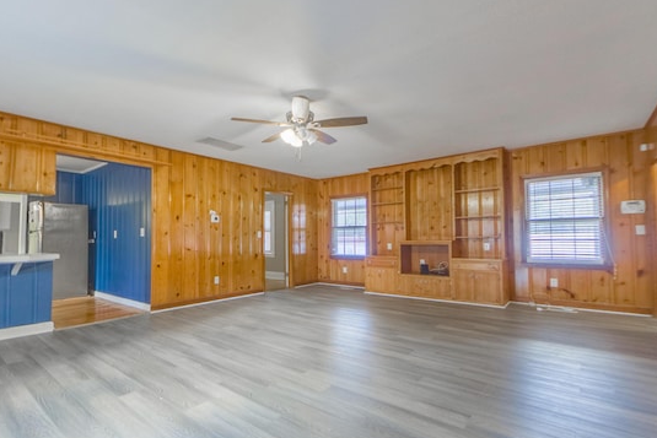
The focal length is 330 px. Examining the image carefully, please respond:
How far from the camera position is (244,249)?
635cm

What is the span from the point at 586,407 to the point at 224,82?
3776 millimetres

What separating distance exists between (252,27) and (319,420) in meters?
2.64

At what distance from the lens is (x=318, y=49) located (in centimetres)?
257

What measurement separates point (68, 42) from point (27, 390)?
8.55 feet

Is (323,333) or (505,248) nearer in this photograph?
(323,333)

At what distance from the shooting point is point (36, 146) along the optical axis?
388 cm

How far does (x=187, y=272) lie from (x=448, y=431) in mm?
4580

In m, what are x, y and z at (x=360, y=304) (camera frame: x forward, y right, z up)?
(5.52, 0.52, -1.45)

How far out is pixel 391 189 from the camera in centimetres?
707

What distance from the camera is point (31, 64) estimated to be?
263 centimetres

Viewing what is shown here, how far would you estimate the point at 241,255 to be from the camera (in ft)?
20.5

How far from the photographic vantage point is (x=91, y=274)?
6.18m

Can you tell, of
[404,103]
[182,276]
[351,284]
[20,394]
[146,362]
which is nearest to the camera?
[20,394]

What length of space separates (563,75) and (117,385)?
4.61 m

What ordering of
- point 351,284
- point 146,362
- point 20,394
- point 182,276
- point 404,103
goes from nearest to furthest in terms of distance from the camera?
point 20,394
point 146,362
point 404,103
point 182,276
point 351,284

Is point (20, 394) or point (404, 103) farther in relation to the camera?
point (404, 103)

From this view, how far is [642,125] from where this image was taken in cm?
475

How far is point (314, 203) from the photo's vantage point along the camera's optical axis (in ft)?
27.1

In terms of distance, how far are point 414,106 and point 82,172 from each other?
6708mm

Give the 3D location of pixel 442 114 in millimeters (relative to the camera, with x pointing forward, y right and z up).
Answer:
(4036, 1350, 1245)

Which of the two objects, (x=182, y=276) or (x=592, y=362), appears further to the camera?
(x=182, y=276)

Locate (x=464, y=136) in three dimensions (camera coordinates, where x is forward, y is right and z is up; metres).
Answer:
(4.97, 1.98, 1.20)
